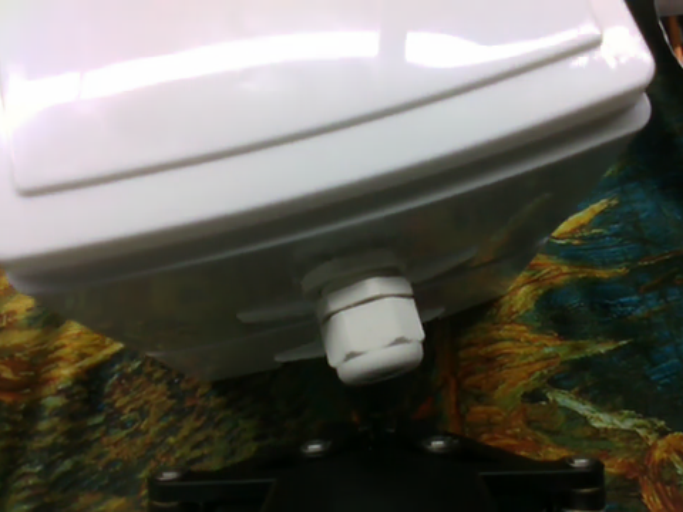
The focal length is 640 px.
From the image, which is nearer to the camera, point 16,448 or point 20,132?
point 20,132

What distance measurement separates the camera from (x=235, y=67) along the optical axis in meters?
0.158

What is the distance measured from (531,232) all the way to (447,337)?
0.120 meters

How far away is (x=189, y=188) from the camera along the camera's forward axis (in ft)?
0.496

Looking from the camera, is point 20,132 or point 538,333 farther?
point 538,333

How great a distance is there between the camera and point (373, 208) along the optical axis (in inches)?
6.28

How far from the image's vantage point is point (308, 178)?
152mm

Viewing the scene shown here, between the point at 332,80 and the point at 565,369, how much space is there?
9.18 inches

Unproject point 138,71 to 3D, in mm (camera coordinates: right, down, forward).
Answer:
(-48, -44, 158)

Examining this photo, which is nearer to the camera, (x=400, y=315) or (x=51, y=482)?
(x=400, y=315)

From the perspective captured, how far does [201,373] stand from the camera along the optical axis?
30.2 cm

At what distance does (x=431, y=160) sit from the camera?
154 millimetres

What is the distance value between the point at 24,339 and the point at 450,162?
0.274m

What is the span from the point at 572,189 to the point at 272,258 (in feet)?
0.316

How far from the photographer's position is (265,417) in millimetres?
328

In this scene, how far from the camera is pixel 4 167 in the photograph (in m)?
0.153

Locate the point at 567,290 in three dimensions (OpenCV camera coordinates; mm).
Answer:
(121, 19, 338)

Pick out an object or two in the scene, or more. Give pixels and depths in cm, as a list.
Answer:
- handle (374, 332): 16.9 cm
- white box (299, 86): 15.6 cm
